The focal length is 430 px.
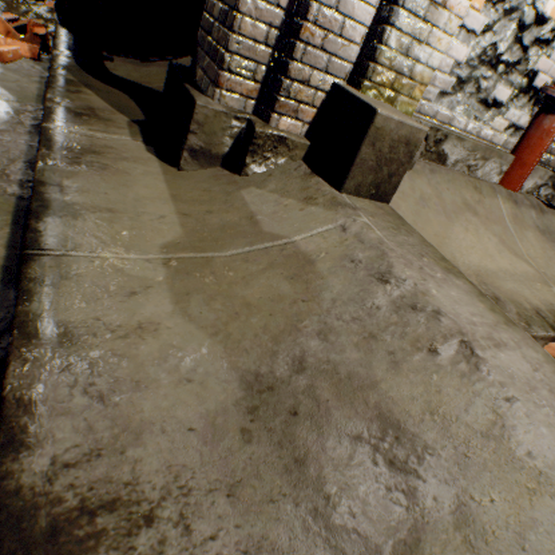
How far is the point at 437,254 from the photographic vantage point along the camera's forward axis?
1971 mm

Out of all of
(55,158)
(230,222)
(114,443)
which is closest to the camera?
(114,443)

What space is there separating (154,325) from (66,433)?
1.45 feet

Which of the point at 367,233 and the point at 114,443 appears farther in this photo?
the point at 367,233

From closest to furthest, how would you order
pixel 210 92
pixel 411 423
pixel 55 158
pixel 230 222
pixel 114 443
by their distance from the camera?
pixel 114 443 < pixel 411 423 < pixel 230 222 < pixel 55 158 < pixel 210 92

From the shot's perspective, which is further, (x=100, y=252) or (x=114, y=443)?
(x=100, y=252)

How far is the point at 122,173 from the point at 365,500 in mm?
1918

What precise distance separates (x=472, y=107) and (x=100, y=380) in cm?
288

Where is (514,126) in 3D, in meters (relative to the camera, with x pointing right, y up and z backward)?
(1.81, 1.15, -3.10)

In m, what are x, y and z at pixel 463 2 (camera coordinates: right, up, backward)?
(1.00, 1.48, -2.21)

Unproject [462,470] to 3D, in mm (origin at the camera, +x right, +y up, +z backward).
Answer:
(490, -507, -1094)

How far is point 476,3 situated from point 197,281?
2337mm

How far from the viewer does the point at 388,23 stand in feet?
7.12

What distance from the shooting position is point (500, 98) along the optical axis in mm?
2902

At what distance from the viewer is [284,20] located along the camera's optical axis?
222cm

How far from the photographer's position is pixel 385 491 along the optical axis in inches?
42.1

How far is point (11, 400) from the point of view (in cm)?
110

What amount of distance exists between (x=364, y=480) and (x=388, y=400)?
0.26m

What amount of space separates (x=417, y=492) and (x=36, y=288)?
1.28 m

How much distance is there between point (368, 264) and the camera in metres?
1.73

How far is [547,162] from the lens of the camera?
11.4 ft

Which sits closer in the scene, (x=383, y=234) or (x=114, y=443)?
(x=114, y=443)

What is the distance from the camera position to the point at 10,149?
2.37m
